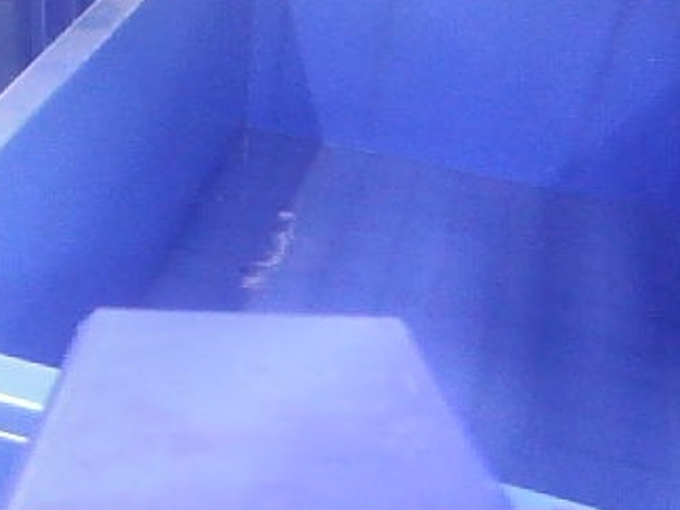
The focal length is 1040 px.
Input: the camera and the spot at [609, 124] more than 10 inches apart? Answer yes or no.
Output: Yes.
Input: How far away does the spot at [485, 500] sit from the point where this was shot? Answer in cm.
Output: Approx. 8.2 centimeters.
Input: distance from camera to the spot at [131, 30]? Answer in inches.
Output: Approx. 18.3 inches.
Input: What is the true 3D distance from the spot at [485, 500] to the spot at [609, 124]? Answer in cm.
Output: Approx. 61.7 centimeters.
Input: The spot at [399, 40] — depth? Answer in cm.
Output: Approx. 66.7 centimeters.
